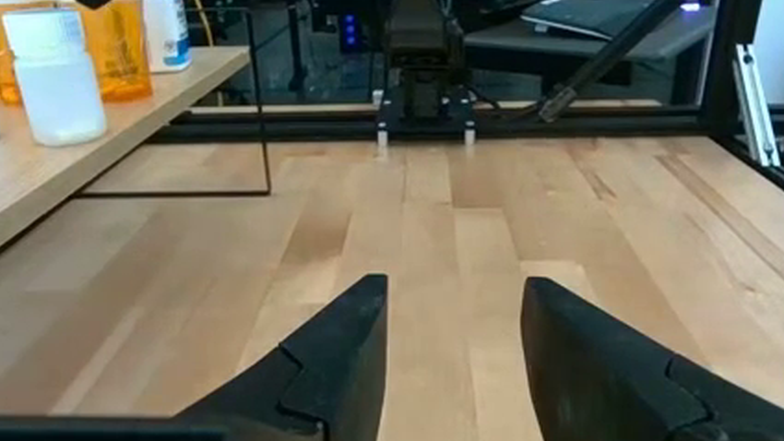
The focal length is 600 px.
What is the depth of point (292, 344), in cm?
7.6
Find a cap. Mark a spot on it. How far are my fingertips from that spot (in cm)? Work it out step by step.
Where the fingertips would meet: at (459, 306), depth ≈ 11.0 cm
Cap: at (43, 30), depth ≈ 27.2 cm
Forward = object depth - fingertip depth = 27.2 - 11.0 = 16.2 cm
Right of the fingertips ≈ -17.6 cm
Down from the fingertips ≈ -9.8 cm
Straight-line distance = √(forward² + right² + down²) = √(16.2² + (-17.6)² + (-9.8)²) = 25.9 cm
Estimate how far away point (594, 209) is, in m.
0.545
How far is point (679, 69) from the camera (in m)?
0.951
